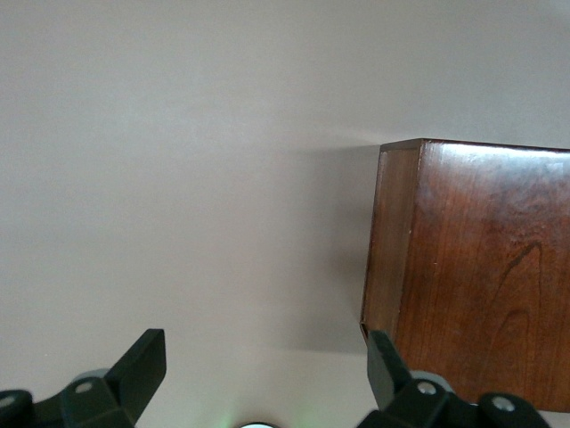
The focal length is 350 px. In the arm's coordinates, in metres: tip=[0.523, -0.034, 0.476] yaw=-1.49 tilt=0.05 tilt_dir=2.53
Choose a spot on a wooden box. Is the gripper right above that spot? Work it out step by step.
Wooden box: at (468, 289)
Where the gripper would land: (291, 217)
Error right in the image ≈ 0.228 m
Error up in the image ≈ -0.068 m
Image right, in the arm's axes = (cos(yaw), sin(yaw)) = (cos(-1.49), sin(-1.49)) = (0.081, -0.997)
Image up, in the arm's axes = (-sin(yaw), cos(yaw)) = (0.997, 0.081)
Move = error right × image right + error up × image up = 0.228 × (0.081, -0.997) + (-0.068) × (0.997, 0.081) = (-0.049, -0.233) m
New position = tip + move = (0.523, -0.034) + (-0.049, -0.233) = (0.474, -0.267) m
Length of the move = √((-0.049)² + (-0.233)²) = 0.238 m
Lined up (within 0.02 m)? 0.238 ≥ 0.02, so no
